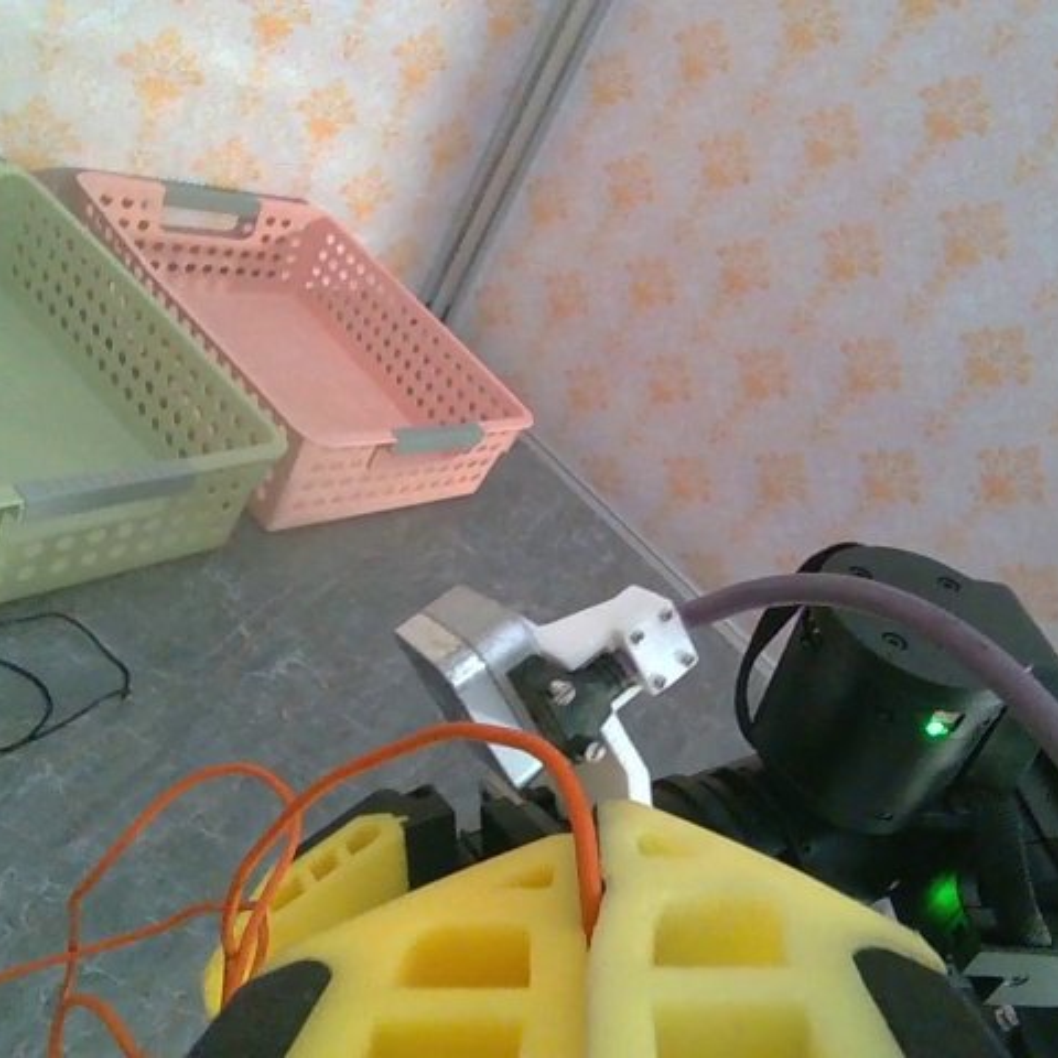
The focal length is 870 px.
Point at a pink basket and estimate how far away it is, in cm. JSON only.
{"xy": [263, 274], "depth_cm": 73.3}
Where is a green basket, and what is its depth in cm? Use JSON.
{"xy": [71, 441], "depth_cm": 49.9}
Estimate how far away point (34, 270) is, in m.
0.553
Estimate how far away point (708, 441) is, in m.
0.812
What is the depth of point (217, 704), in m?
0.425
